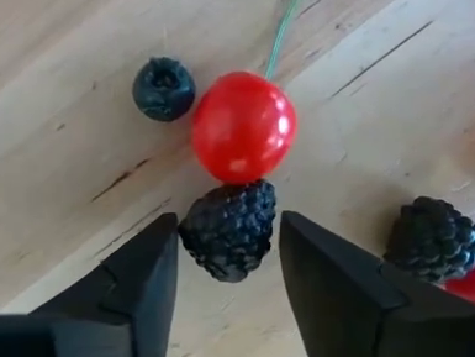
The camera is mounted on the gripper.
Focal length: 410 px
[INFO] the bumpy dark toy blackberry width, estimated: 0.027 m
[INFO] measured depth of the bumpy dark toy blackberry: 0.096 m
